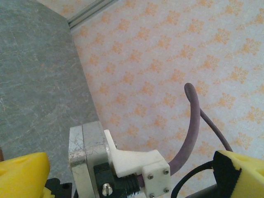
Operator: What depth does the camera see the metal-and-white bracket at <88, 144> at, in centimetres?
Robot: It's about 9.5 cm away.
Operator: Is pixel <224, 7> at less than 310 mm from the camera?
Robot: No
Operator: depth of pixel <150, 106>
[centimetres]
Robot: Estimated at 64.8 cm.
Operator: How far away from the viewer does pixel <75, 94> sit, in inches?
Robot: Close to 22.9 in.
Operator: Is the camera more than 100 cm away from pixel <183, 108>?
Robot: No
